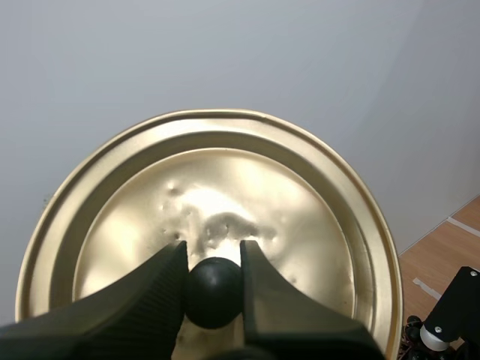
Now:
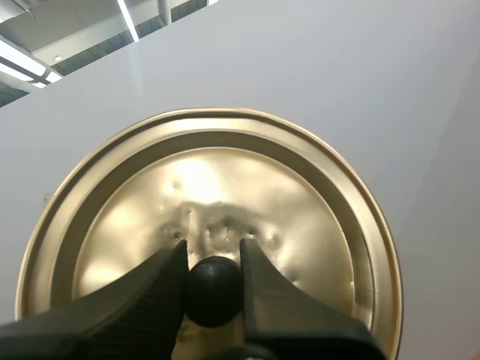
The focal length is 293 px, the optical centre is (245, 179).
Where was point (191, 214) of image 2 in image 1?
moved
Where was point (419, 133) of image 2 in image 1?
[388, 22]
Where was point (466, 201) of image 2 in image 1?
[423, 107]
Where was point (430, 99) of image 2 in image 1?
out of view
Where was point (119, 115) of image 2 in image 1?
out of view
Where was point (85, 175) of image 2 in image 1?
moved
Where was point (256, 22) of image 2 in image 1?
out of view
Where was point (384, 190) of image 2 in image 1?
[342, 92]
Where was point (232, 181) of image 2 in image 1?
moved
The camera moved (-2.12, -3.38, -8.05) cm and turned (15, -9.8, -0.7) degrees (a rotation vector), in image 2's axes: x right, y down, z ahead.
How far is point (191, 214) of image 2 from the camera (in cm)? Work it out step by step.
In image 1: it moved, so can't triangulate
Estimated depth ≈ 14.9 cm
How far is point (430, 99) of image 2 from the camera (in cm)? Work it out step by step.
In image 1: out of view, so can't triangulate
Estimated depth ≈ 48.3 cm
